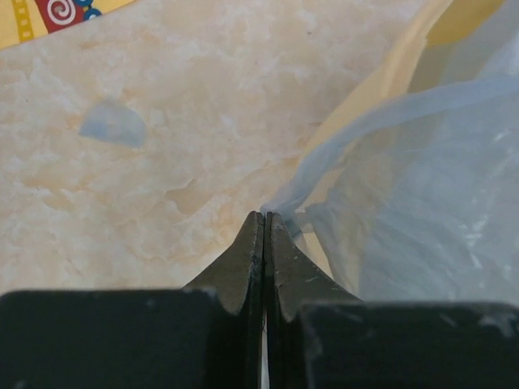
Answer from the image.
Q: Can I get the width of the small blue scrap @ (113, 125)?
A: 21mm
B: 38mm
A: B
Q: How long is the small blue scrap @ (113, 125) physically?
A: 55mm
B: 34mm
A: A
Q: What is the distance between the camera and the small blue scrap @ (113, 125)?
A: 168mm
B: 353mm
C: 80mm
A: B
